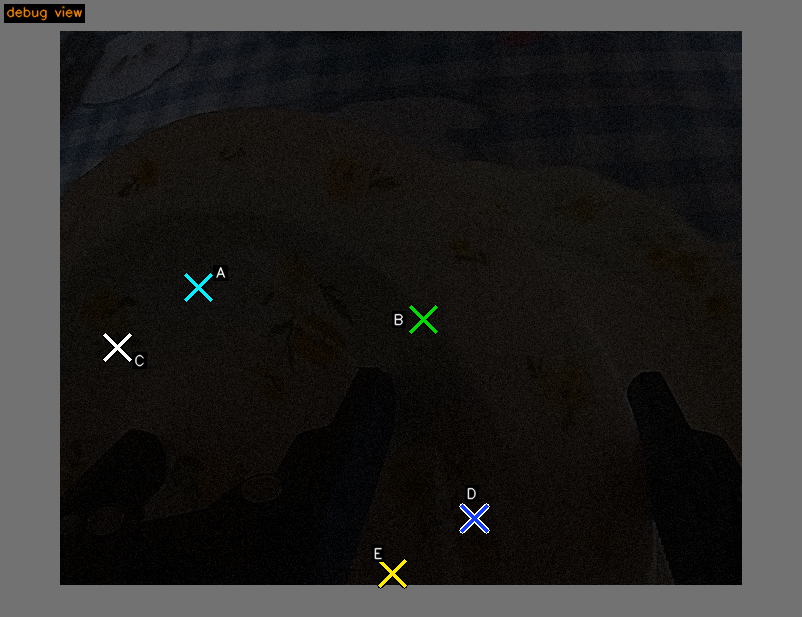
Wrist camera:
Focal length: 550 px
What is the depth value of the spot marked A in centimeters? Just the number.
14.1
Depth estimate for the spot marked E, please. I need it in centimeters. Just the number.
12.1
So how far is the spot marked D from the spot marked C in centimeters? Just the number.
11.0
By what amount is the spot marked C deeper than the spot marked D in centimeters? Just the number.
3.8
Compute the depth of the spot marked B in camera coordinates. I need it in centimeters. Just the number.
10.8
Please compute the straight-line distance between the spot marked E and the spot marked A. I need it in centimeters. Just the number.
8.7
